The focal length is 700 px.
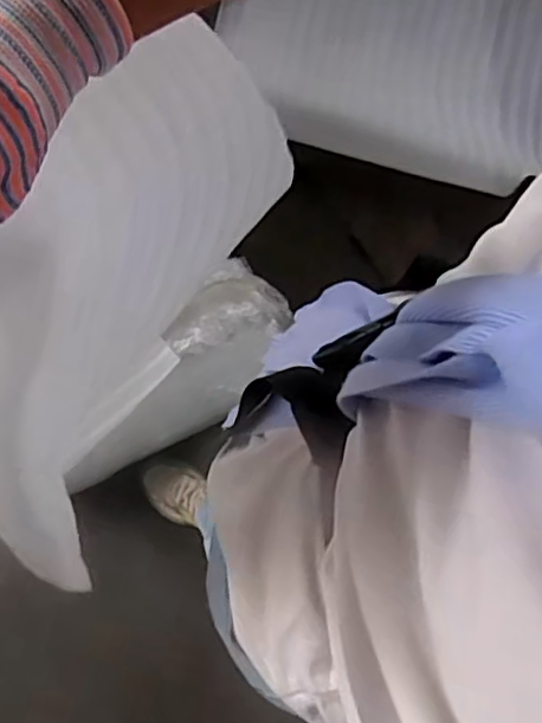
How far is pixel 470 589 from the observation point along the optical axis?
0.206 m

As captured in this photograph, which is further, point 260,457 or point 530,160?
point 530,160

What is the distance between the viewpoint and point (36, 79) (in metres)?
0.201

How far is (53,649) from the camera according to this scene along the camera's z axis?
131.3cm

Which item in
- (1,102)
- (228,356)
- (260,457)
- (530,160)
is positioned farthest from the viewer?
(530,160)

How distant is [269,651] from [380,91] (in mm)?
1114

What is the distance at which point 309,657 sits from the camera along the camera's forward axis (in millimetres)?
382

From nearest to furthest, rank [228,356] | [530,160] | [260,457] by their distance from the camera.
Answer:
[260,457], [228,356], [530,160]

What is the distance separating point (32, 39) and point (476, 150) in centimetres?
130.9

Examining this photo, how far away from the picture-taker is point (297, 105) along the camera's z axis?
1302 mm

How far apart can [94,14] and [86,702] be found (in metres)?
1.349

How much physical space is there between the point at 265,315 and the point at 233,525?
826mm

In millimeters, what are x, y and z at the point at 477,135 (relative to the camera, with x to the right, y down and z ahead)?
(374, -426, 1368)

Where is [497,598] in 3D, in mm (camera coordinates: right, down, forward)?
(56, 60, 194)

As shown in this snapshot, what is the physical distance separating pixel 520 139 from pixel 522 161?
5.1cm

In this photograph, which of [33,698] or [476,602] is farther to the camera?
[33,698]

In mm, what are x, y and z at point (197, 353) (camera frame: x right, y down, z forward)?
(-128, -16, 1156)

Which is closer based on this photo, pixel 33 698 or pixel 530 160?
pixel 33 698

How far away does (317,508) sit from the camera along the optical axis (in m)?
0.381

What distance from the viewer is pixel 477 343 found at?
0.745 feet

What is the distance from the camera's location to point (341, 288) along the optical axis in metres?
0.479

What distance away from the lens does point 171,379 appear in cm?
115.9

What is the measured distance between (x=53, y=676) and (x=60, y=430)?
1.804 feet
